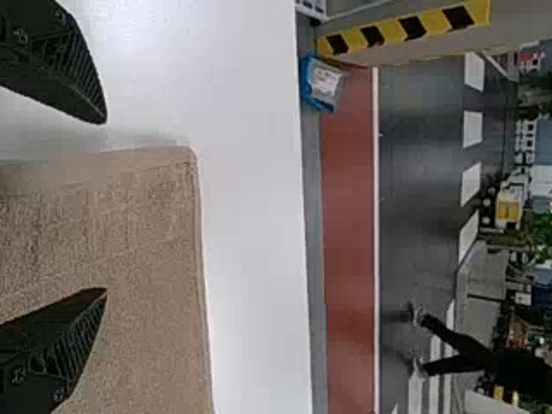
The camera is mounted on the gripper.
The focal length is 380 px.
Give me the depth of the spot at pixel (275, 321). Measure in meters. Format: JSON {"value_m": 0.41}
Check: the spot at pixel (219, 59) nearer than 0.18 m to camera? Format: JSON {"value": false}
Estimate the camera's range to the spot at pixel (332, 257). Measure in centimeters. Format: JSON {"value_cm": 239}
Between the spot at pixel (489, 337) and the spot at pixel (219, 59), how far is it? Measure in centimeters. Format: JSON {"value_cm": 1090}
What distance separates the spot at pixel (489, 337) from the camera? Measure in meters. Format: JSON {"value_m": 9.35}
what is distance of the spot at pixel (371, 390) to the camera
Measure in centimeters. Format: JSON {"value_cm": 319}
